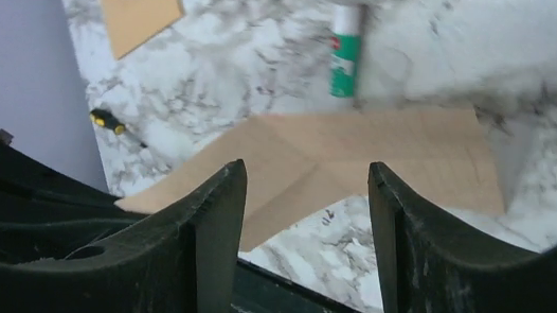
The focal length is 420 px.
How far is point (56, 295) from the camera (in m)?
0.047
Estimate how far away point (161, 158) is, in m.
0.602
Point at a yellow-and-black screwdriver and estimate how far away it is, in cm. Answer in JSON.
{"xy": [101, 117], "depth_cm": 68.2}
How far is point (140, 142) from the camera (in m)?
0.640
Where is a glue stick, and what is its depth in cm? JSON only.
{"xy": [347, 16], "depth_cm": 29.7}
